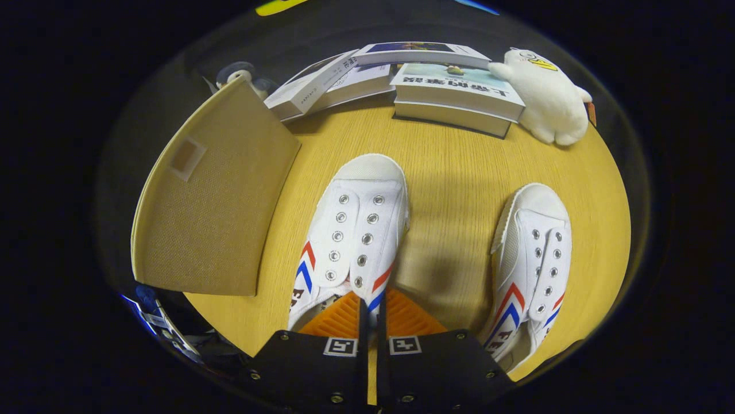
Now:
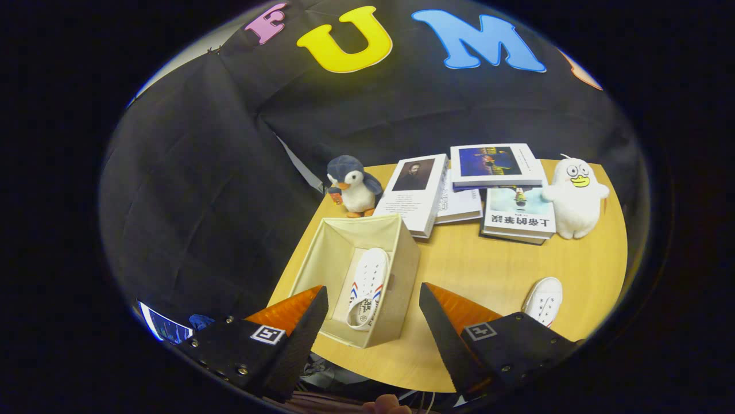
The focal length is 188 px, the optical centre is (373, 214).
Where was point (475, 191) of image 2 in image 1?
[386, 66]
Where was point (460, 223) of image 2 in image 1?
[364, 106]
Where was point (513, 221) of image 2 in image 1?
[442, 82]
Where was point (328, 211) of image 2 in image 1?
hidden
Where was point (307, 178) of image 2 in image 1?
hidden
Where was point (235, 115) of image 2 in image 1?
out of view
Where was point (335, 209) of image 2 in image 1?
hidden
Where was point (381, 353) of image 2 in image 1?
[247, 310]
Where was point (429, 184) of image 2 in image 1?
[324, 67]
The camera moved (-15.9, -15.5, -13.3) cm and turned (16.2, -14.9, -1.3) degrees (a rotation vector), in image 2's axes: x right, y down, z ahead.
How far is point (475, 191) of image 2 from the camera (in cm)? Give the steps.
Same point in image 1: (386, 66)
Lens distortion: too large to triangulate
Depth by eye ≈ 41.8 cm
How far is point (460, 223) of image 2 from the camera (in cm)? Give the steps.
Same point in image 1: (364, 106)
Lens distortion: too large to triangulate
Depth by eye ≈ 46.4 cm
